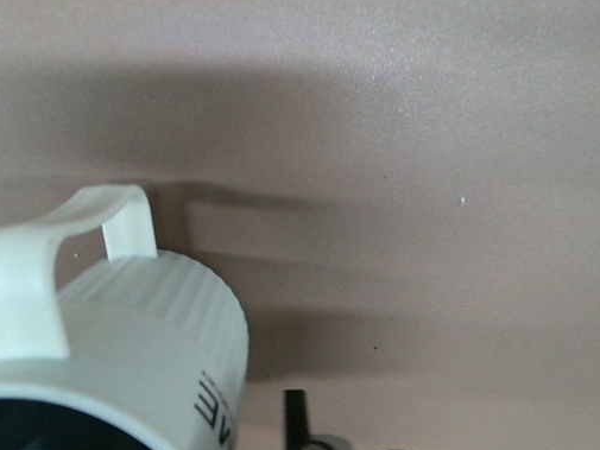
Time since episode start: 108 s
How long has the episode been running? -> It has been running for 108 s.
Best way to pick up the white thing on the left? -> Grip it by the handle.
If I'm looking through this camera, how far away is the point at x=187, y=369? -> 4.4 inches
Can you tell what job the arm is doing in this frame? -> It's not certain from one frame, but it may be reaching for or moving the white cup-like object.
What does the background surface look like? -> It's a plain, smooth brownish-pink surface with a few tiny specks and soft shadows.
